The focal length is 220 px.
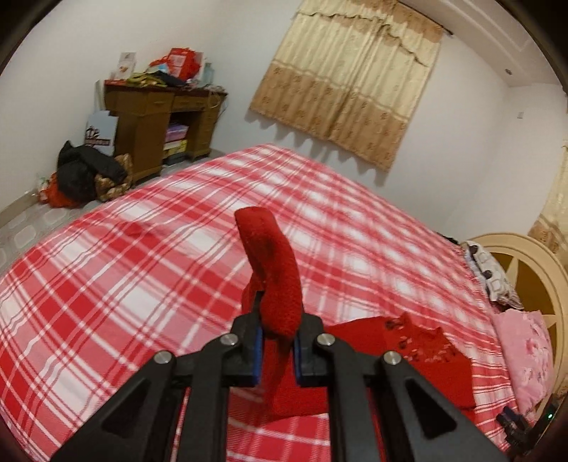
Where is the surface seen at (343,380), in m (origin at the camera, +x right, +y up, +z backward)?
(0.020, -0.042, -0.054)

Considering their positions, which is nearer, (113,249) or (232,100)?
(113,249)

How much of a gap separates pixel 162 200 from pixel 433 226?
8.078 feet

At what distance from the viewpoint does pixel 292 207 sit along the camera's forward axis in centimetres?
62.0

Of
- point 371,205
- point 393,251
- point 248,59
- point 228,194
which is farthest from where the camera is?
point 248,59

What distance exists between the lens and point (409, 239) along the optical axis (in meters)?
0.854

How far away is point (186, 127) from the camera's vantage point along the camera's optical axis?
163.3cm

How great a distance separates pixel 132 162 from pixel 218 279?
1432mm

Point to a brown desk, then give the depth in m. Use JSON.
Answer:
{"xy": [153, 117], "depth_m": 1.138}

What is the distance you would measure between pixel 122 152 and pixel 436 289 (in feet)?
6.439

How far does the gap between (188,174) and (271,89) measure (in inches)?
66.84

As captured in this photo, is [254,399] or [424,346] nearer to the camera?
[254,399]

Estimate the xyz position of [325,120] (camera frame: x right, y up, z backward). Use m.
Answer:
(0.431, 1.091, -1.700)

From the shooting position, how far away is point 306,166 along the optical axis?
1057 millimetres

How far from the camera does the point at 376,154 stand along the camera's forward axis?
1747 mm

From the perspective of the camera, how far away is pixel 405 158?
67.41 inches

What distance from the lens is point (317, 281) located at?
0.419m

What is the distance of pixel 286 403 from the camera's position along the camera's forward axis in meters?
0.208
